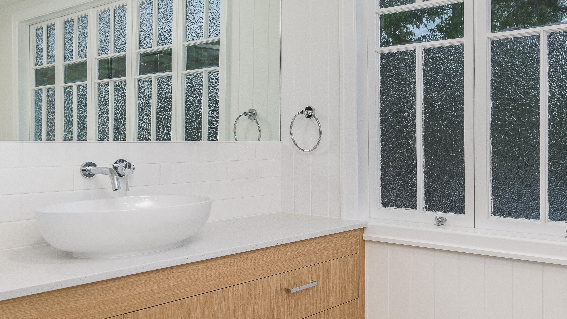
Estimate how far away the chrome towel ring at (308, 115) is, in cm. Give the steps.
Edges: (307, 105), (307, 153)
Real size ~ 22.2 cm
Size in the image = 153 - 105 = 48 px
Focal length ~ 540 px
Distance = focal length * real size / size in the image = 540 * 22.2 / 48 = 249.8 cm
